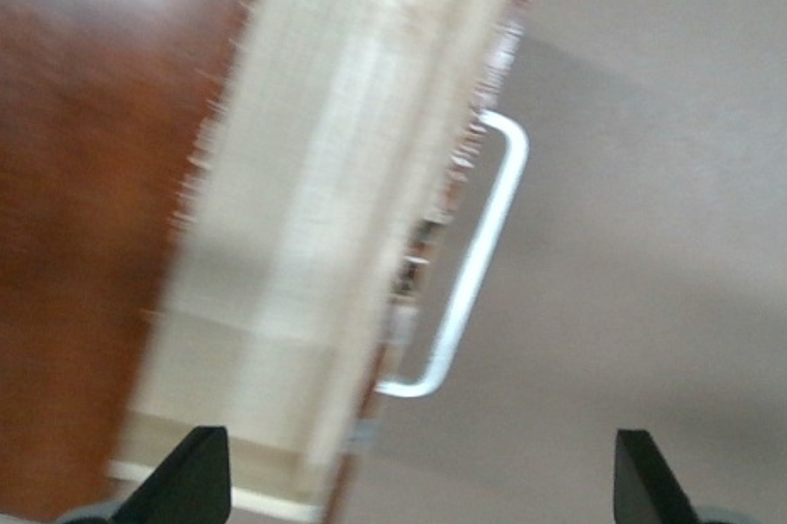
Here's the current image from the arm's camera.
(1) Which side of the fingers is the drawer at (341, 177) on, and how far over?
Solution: left: 60 millimeters
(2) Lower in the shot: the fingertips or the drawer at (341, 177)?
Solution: the fingertips
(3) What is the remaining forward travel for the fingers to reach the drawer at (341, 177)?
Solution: approximately 220 millimeters
